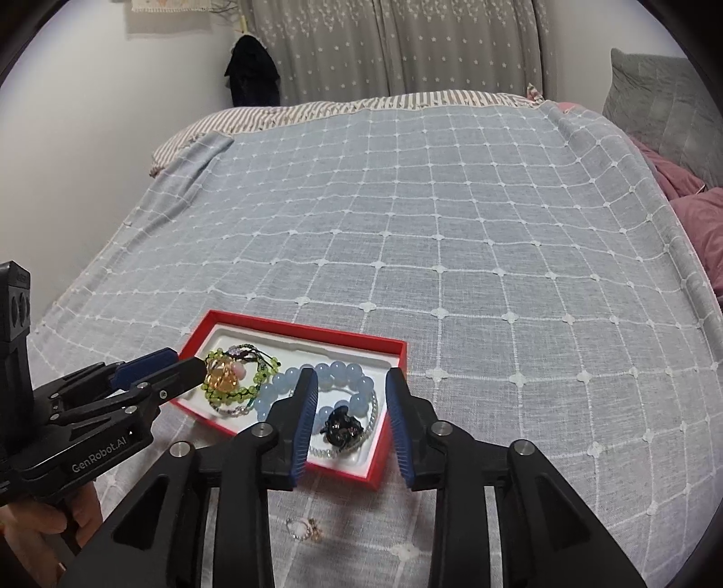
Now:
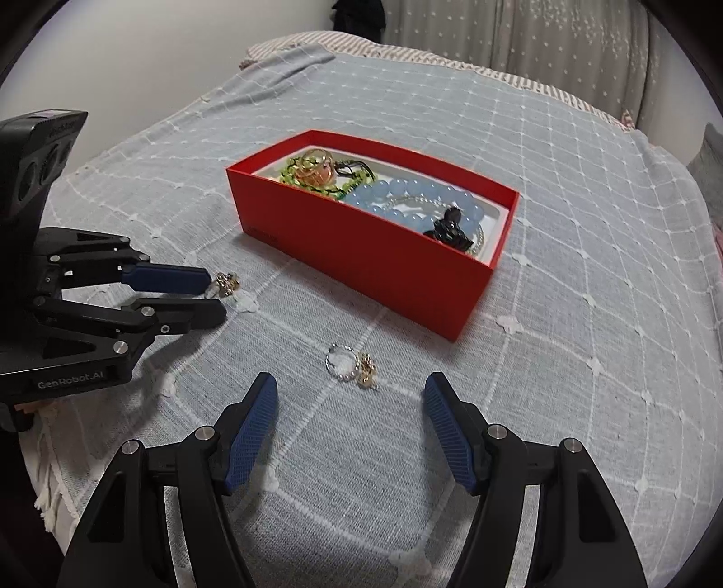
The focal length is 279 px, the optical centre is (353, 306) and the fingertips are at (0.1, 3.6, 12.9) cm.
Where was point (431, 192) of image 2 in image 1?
[325, 372]
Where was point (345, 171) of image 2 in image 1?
[250, 359]
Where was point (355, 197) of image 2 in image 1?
[261, 403]
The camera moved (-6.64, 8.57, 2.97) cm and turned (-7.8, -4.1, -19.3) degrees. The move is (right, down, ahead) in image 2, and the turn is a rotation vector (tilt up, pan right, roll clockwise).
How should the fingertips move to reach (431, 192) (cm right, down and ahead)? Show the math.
In image 1: (325, 372)
Lens distortion: too large to triangulate
Depth ≈ 16.1 cm
Right of the camera ≈ 4.9 cm
Down from the camera ≈ -7.3 cm
From the fingertips = (right, down, depth) − fingertips = (4.9, -7.3, 16.1) − (0.1, 3.6, 12.9) = (4.8, -10.9, 3.2) cm
Would the fingertips close on that exact spot? no
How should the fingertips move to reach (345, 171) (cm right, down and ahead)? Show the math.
In image 1: (250, 359)
Lens distortion: too large to triangulate
Depth ≈ 18.9 cm
Right of the camera ≈ -0.6 cm
Down from the camera ≈ -10.0 cm
From the fingertips = (right, down, depth) − fingertips = (-0.6, -10.0, 18.9) − (0.1, 3.6, 12.9) = (-0.7, -13.6, 6.0) cm
Would the fingertips close on that exact spot? no
